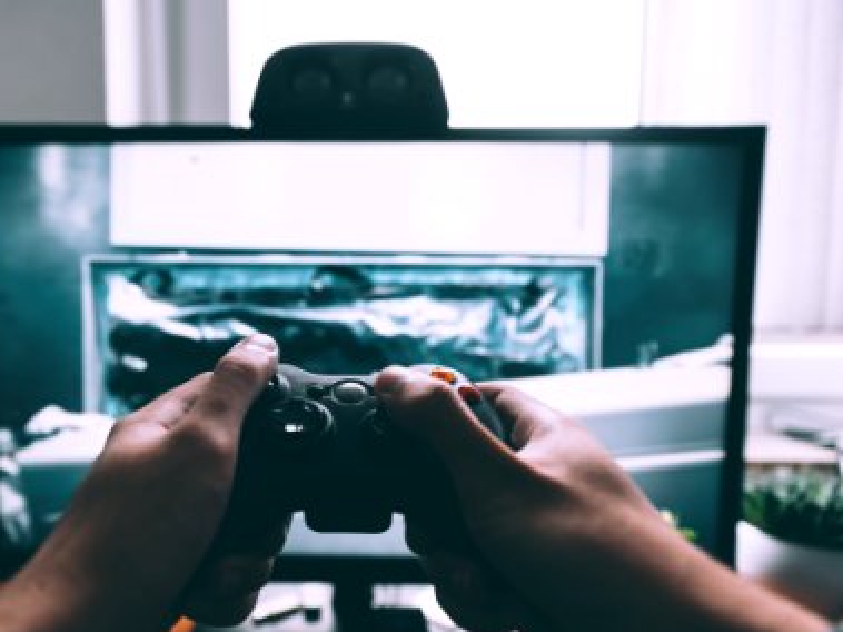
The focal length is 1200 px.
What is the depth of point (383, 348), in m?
0.901
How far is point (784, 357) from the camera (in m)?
1.258
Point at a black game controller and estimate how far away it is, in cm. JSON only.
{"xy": [341, 459], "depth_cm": 68.2}
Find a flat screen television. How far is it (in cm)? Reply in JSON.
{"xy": [361, 292], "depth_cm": 89.5}
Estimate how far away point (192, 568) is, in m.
0.657
